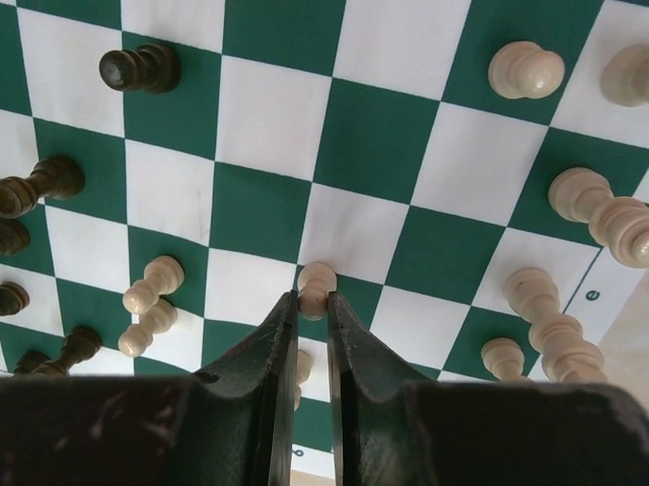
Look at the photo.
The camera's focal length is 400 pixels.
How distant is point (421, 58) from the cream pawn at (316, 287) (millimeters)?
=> 86
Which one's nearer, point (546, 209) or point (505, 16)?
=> point (505, 16)
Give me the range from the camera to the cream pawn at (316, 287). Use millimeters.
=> 149
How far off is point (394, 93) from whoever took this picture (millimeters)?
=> 132
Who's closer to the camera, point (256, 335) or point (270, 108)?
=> point (256, 335)
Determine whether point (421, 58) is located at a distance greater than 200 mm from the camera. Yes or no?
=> No
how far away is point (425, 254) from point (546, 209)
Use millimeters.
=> 46
